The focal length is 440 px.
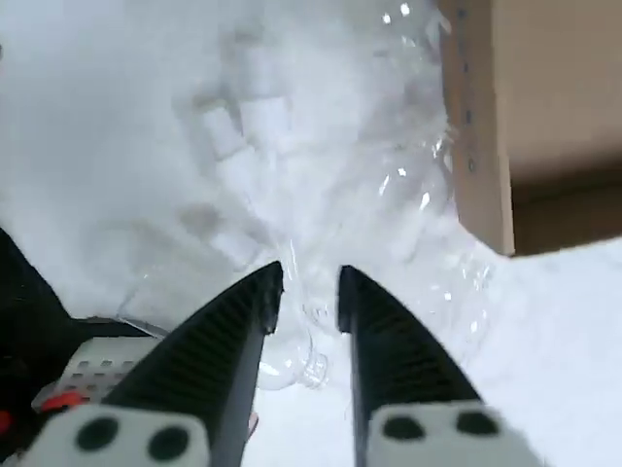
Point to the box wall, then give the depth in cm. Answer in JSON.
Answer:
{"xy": [476, 127], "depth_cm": 19.9}

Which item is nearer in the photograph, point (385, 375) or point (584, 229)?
point (385, 375)

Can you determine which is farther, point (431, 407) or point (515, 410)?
point (515, 410)

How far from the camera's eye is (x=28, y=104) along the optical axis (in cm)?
20.8

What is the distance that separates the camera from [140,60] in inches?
8.09

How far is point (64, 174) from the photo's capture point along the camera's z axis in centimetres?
21.8

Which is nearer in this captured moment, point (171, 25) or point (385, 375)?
point (385, 375)

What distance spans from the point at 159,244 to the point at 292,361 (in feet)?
0.326

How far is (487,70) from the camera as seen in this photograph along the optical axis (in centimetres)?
17.8

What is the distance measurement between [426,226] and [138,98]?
0.523 ft

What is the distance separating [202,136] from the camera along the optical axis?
21.7 cm

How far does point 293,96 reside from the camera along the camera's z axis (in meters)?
0.215

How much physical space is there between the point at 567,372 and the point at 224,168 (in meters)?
0.238

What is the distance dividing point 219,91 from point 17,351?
0.180 m

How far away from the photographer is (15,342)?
239mm

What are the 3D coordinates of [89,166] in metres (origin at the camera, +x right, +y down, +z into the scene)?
(-0.114, -0.033, 0.218)

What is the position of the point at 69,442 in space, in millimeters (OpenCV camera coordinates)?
(-41, 34, 71)

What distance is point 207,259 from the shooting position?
23.7 centimetres
